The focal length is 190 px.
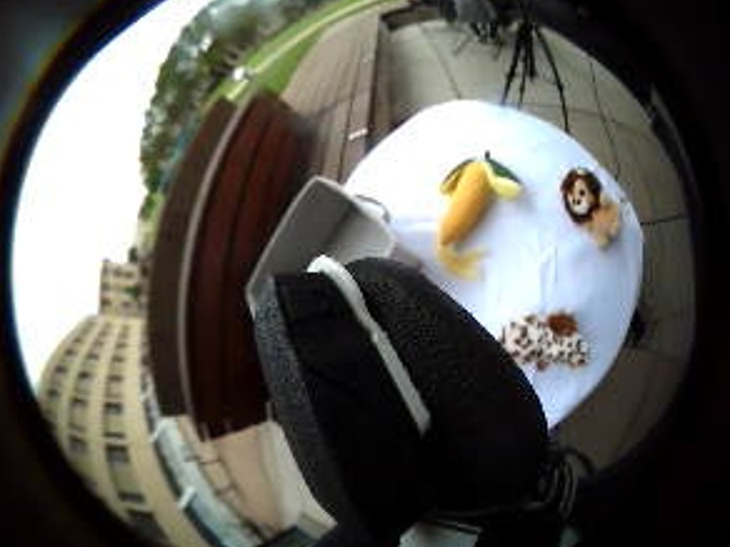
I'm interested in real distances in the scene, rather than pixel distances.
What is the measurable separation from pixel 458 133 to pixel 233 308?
1.239 meters

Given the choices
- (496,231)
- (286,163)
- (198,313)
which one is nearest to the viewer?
(496,231)

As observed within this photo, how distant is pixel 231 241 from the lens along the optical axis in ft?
2.970

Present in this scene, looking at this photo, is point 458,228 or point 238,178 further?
point 238,178

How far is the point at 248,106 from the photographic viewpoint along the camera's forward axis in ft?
2.733

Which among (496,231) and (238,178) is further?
(238,178)

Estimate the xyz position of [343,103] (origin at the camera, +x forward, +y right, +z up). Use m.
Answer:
(1.049, -0.106, 1.199)

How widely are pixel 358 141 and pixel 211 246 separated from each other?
1.003 meters

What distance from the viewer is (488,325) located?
0.309 m

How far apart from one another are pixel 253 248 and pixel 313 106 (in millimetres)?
1313

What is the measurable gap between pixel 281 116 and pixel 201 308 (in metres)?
1.410

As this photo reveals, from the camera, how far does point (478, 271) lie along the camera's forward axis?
32.9 centimetres

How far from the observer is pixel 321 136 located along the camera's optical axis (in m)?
1.077

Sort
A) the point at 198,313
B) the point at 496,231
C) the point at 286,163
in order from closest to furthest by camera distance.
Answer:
the point at 496,231
the point at 198,313
the point at 286,163

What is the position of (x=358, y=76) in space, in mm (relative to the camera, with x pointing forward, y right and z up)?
(1051, 22, 1544)

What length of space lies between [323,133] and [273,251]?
3.605 feet

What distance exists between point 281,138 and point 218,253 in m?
0.906

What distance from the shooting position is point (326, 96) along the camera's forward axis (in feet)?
3.838

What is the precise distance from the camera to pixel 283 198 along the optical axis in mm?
1140

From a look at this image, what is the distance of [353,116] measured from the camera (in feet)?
3.204

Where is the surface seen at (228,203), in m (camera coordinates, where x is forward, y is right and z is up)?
(0.869, -0.757, 0.384)

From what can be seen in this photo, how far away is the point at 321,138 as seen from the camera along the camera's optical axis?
42.17 inches

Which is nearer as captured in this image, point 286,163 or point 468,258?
point 468,258
